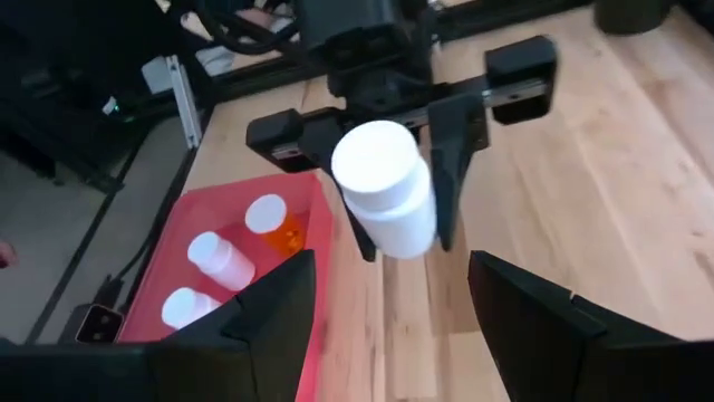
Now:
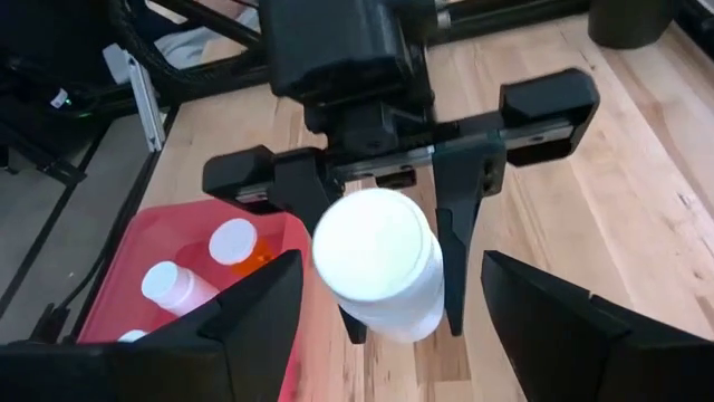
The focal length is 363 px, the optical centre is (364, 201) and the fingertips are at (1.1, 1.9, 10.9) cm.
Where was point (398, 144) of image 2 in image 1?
[401, 101]
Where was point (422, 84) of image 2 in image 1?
[421, 55]
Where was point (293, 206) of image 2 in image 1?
[319, 155]
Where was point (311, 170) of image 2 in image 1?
[333, 126]
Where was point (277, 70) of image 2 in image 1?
[307, 36]
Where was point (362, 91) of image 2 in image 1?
[371, 60]
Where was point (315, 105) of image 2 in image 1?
[336, 71]
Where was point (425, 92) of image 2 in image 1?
[425, 62]
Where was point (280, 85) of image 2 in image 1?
[309, 48]
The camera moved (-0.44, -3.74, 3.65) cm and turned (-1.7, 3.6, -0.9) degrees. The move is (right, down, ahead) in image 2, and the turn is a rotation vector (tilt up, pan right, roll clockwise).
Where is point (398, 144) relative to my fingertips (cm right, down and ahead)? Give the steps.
In image 1: (401, 101)
Lens distortion: small
Without the rotation = (401, 101) rotated by (1.7, -3.6, 0.9) degrees = (380, 90)
Disparity in y = 90 − 144 = -54 px
Pixels from centre = 90 − 201 = -111 px
Depth = (focal length × move down − pixels from centre × move ahead) ÷ disparity = (363 × (-3.74) − (-111) × 3.65) ÷ (-54) = (-1357.62 − (-405.15)) ÷ (-54) = -952.47 ÷ (-54) = 17.6 cm
Right of the camera = (x − centre x) × depth ÷ focal length = (398 − 364) × 17.6 ÷ 363 = 1.6 cm
Down from the camera = (y − centre y) × depth ÷ focal length = (144 − 201) × 17.6 ÷ 363 = -2.8 cm
From the fingertips = (right, down, depth) − fingertips = (1.6, -2.8, 17.6) − (1.1, 1.9, 10.9) = (0.5, -4.7, 6.7) cm
Between the fingers? no
